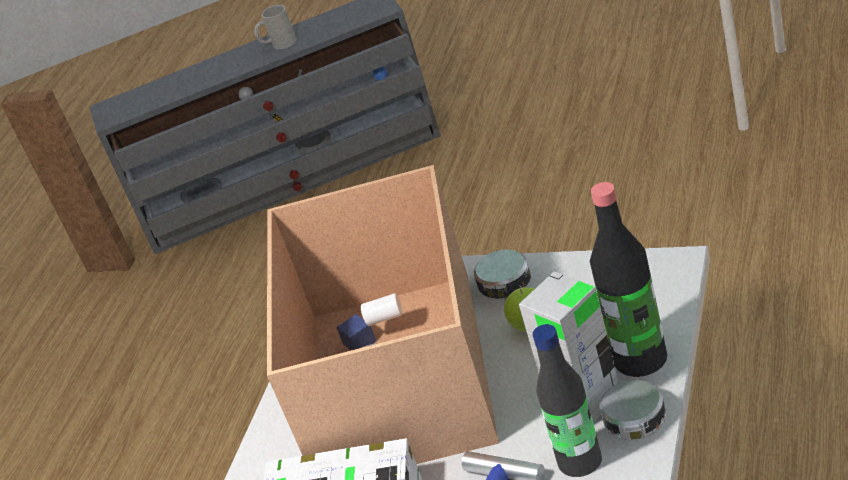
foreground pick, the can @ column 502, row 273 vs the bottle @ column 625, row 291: The bottle.
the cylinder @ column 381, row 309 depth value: 2.11 m.
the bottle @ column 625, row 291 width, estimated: 0.07 m.
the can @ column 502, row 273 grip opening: 0.08 m.
